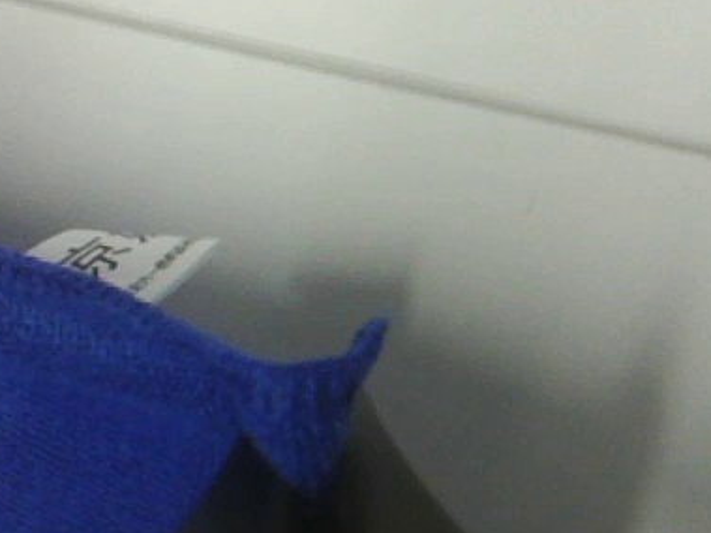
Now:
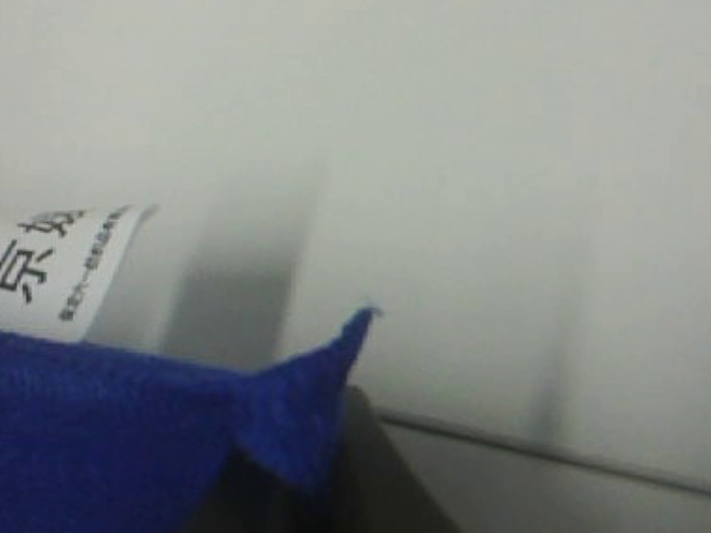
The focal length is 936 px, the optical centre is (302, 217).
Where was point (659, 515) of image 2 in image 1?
out of view
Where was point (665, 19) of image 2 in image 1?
out of view
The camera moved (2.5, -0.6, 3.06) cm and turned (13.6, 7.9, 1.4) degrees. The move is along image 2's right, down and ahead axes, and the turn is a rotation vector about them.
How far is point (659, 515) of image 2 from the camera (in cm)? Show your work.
Same point in image 1: out of view, so can't triangulate
Depth: about 14.2 cm
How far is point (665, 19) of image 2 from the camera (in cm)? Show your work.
Same point in image 1: out of view, so can't triangulate
Depth: about 18.1 cm
